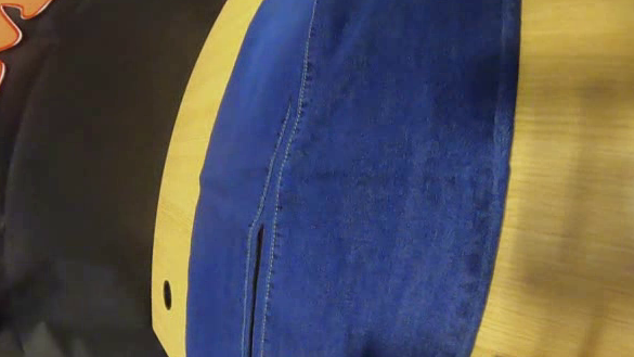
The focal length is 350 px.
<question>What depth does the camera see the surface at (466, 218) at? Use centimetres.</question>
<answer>About 16.4 centimetres</answer>
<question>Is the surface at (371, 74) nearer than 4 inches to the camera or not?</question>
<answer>Nope</answer>
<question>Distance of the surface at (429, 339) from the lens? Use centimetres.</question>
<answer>About 16.4 centimetres</answer>
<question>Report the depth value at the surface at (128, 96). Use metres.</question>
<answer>About 0.635 metres</answer>
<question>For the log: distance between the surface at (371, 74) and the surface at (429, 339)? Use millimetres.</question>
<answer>About 207 millimetres</answer>
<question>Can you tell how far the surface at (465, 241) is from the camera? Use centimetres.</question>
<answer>About 16.2 centimetres</answer>
